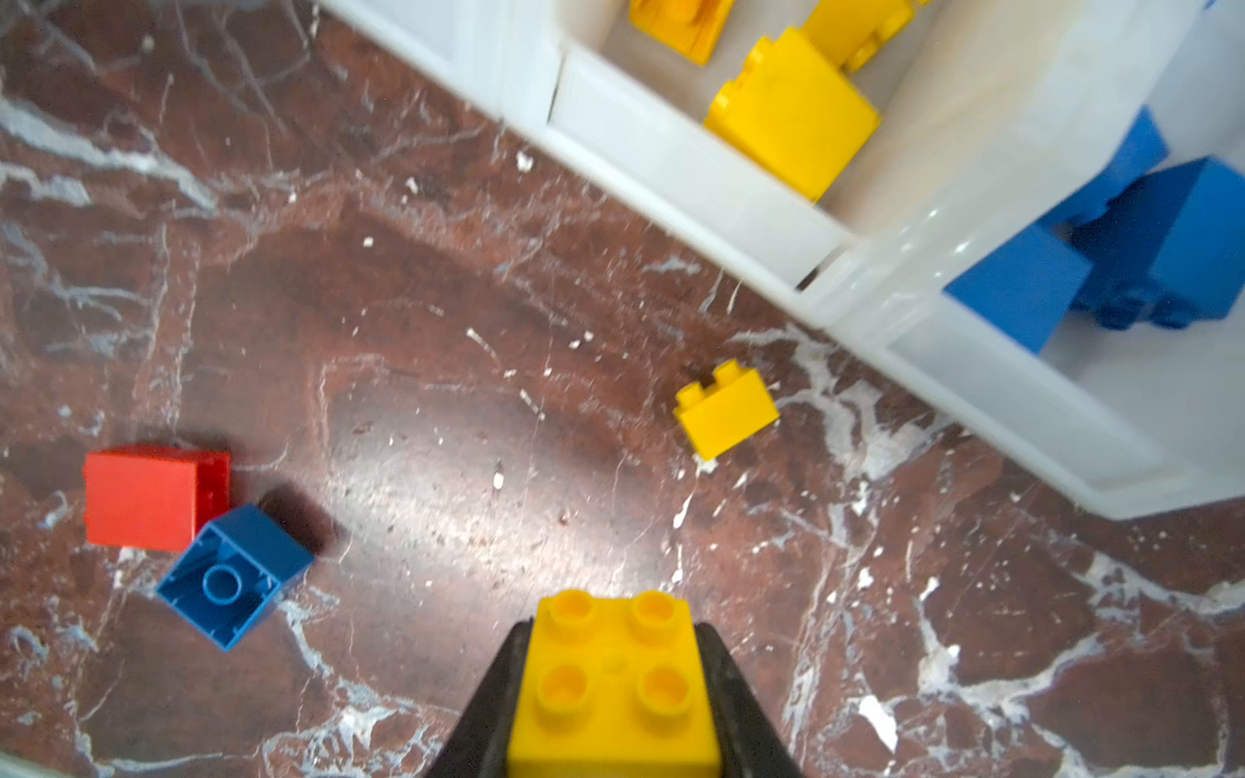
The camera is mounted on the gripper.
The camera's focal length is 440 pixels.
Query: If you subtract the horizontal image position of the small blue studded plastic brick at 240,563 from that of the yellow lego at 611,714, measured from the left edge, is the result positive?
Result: yes
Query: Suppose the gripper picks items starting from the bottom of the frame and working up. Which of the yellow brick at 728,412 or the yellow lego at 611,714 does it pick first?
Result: the yellow lego
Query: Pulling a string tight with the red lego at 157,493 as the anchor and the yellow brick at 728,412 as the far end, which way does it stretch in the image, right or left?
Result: right
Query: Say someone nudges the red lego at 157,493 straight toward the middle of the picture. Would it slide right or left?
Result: right
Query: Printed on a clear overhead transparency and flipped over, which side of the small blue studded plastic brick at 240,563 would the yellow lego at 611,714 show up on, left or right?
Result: left
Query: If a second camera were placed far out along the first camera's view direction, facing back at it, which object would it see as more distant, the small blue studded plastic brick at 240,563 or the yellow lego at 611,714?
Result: the yellow lego
